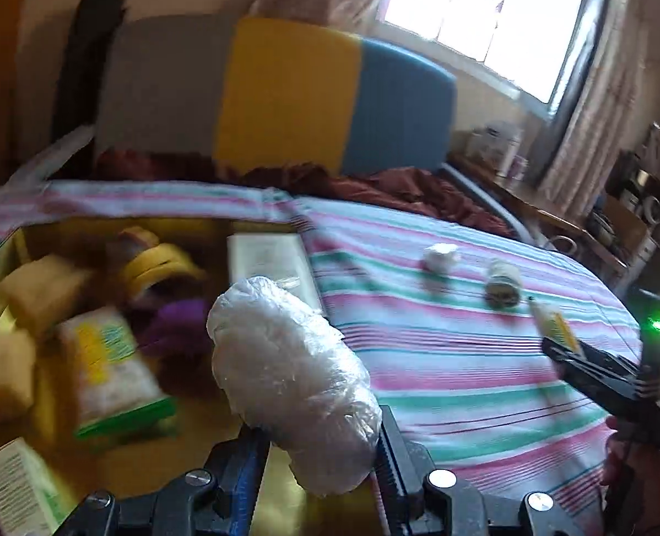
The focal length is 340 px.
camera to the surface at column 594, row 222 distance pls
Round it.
149 cm
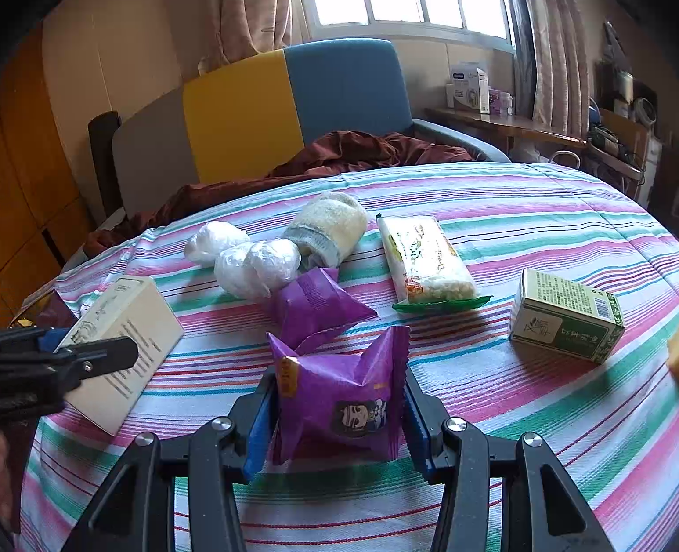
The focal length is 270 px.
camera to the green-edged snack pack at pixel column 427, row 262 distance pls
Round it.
16 cm
